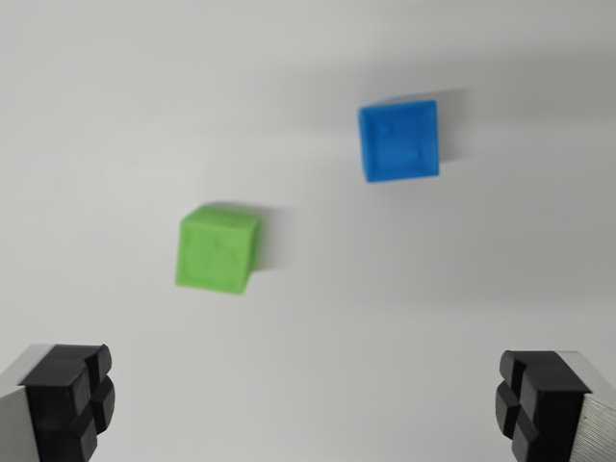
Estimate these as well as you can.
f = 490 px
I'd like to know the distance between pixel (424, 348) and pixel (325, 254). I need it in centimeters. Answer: 12.7 cm
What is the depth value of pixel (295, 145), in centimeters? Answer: 40.9 cm
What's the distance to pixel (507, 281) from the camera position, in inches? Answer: 16.9 in
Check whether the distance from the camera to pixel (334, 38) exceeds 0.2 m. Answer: yes
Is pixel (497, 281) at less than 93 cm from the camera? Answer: yes
